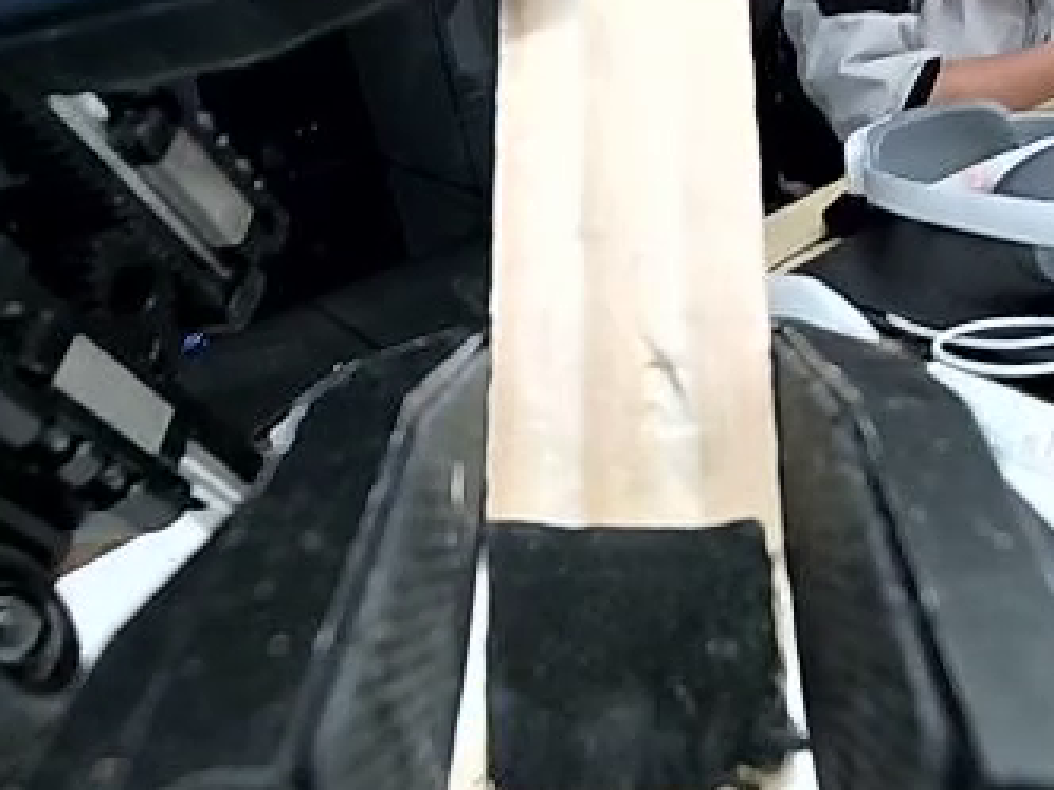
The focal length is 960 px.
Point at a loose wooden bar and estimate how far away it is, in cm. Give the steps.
Pixel: (607, 46)
Endpoints: (493, 258), (763, 258)
Apparent size = 763 - 493 = 270 px
Real size ≈ 2.9 cm
Distance = focal length * real size / apparent size = 960 * 2.9 / 270 = 10.3 cm
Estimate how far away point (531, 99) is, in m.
0.11
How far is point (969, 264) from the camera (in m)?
0.71
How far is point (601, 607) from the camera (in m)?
0.09
